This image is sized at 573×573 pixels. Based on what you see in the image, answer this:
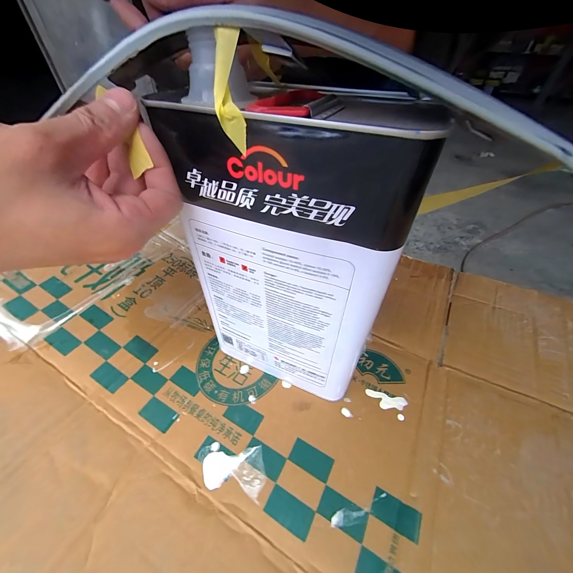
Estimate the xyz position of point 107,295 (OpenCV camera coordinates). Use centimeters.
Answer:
(-24.8, 1.2, 35.4)

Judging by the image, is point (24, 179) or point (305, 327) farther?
point (305, 327)

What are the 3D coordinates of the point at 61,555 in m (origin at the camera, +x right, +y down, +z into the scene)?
(-0.169, 0.201, 0.191)

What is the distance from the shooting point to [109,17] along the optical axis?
147.0 cm

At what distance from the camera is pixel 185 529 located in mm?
204

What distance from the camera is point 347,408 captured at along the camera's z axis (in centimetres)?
26.5

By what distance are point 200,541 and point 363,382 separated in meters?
0.200

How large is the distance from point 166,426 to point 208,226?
8.38 inches

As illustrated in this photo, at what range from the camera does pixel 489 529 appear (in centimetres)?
19.5

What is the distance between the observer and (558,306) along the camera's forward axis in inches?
12.92

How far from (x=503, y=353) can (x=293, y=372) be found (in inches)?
9.87

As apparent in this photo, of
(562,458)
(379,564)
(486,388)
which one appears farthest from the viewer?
(486,388)

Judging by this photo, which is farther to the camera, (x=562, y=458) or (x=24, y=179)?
(x=562, y=458)

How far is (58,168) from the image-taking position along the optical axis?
0.381ft

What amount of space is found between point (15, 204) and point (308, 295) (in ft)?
0.506

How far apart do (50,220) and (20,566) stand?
0.847ft

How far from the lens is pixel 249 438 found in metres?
0.250

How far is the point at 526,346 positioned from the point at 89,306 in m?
0.547

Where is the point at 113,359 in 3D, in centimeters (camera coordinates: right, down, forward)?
(-20.4, 8.7, 30.2)

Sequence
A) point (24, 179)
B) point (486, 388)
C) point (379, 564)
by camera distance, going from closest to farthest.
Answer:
1. point (24, 179)
2. point (379, 564)
3. point (486, 388)

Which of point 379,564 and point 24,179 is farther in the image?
point 379,564

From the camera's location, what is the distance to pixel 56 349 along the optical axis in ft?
0.977

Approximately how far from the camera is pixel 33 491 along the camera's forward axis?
215mm
